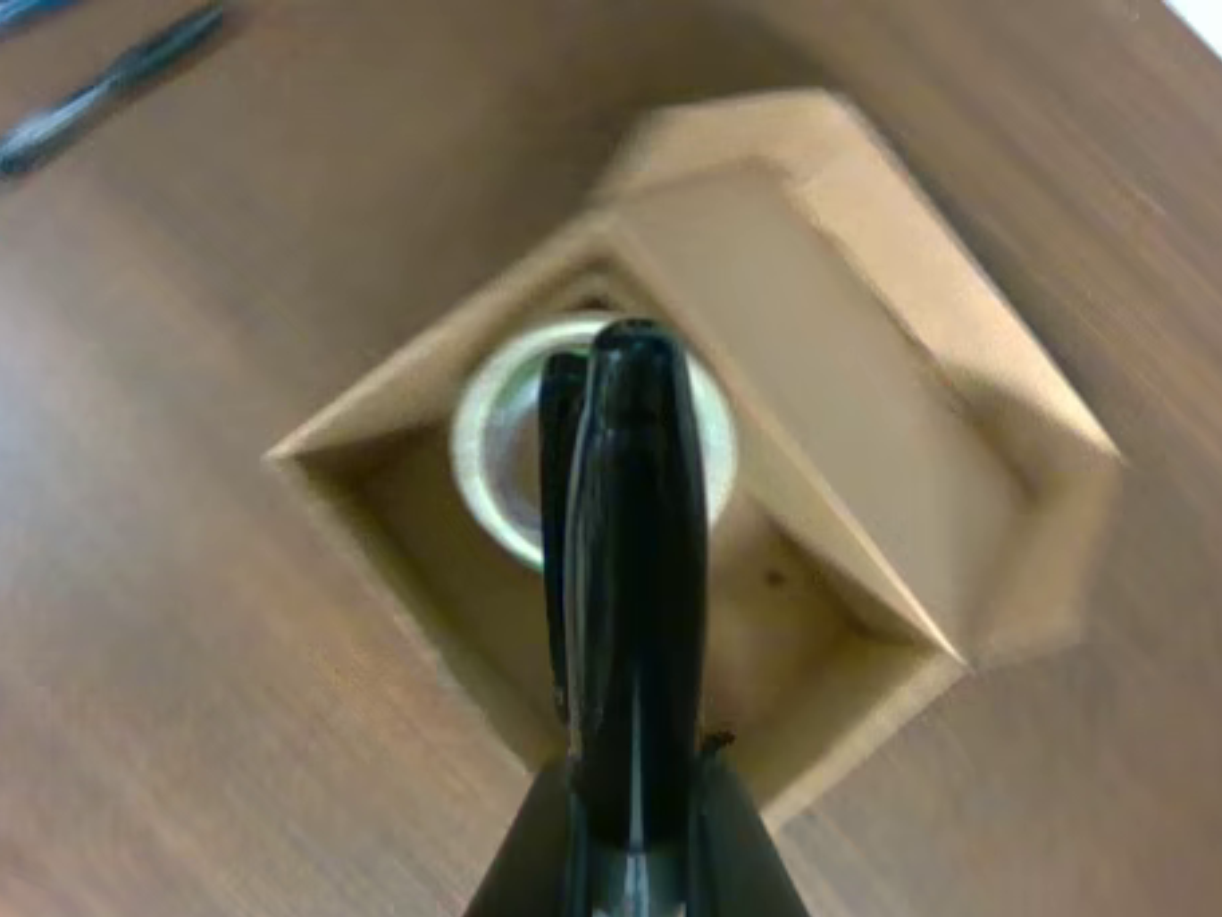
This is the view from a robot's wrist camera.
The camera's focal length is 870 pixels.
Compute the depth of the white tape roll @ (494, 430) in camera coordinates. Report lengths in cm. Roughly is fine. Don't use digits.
Thirty centimetres.
